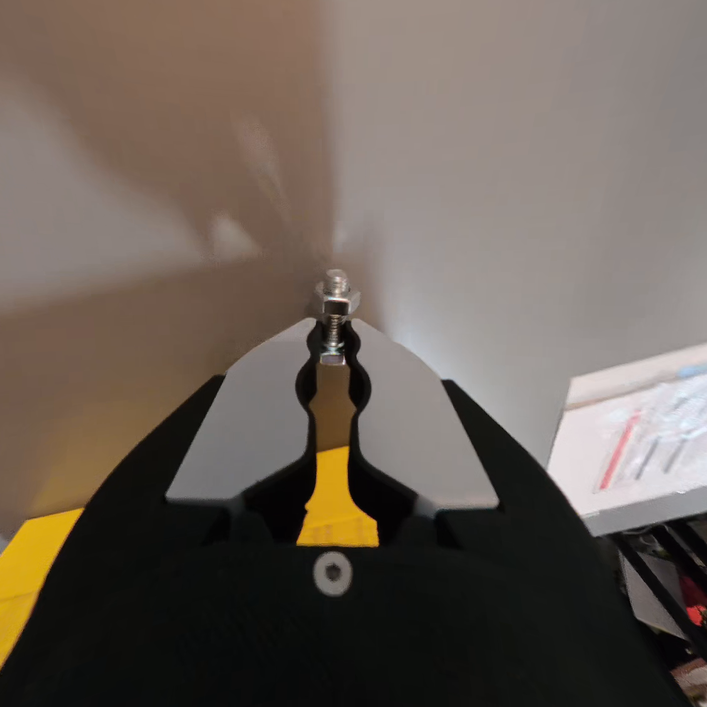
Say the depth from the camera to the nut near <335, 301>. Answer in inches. 5.0 in
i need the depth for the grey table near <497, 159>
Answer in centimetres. 13.5 cm
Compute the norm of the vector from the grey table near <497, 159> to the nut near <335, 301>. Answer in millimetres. 87 mm
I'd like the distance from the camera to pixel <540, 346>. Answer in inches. 8.1 in
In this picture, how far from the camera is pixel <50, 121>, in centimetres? 10.1 cm
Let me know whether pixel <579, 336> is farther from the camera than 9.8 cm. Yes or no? yes
